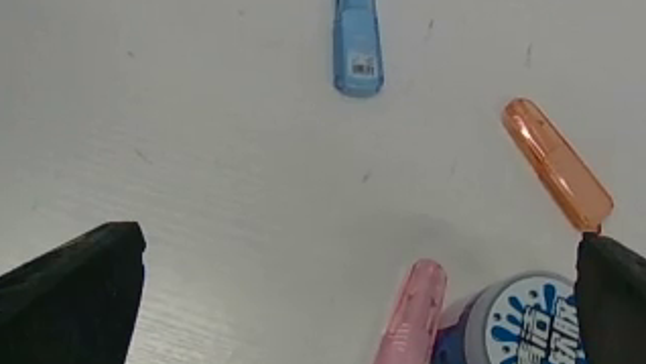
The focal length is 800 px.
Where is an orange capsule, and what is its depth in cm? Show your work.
Pixel: (569, 179)
Endpoints: (513, 99), (600, 223)
Span in pixels = √((600 − 513)² + (223 − 99)²) = 151 px
Real span ≈ 8.5 cm
Depth = focal length × real span ÷ span in pixels = 800 × 8.5 ÷ 151 = 45.0 cm
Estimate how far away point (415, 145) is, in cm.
44.4
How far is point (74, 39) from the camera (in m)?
0.41
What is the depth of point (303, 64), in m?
0.44
